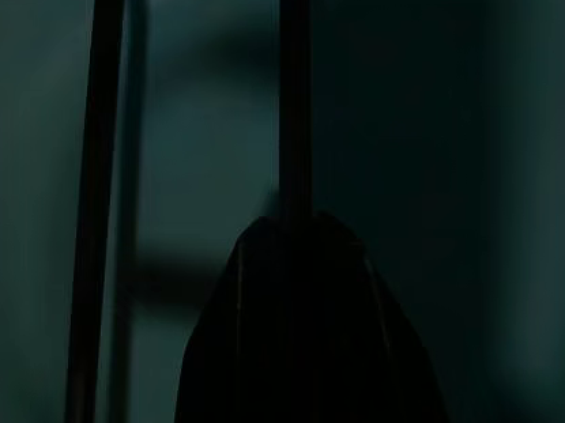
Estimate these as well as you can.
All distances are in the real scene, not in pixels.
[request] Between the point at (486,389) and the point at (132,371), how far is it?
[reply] Estimated: 7.3 centimetres.
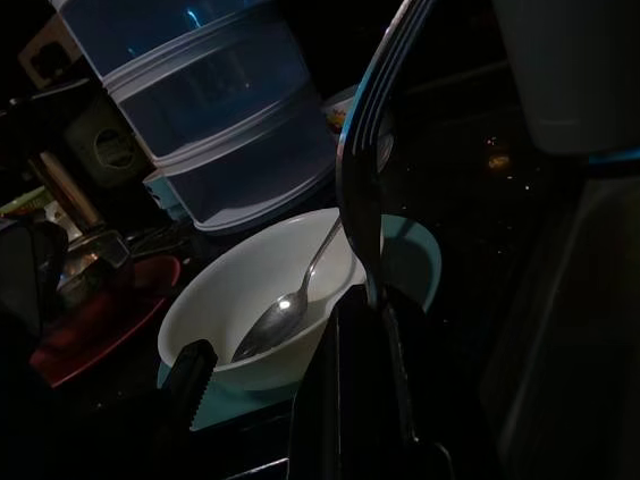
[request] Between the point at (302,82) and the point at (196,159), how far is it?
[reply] Estimated: 15.7 centimetres.
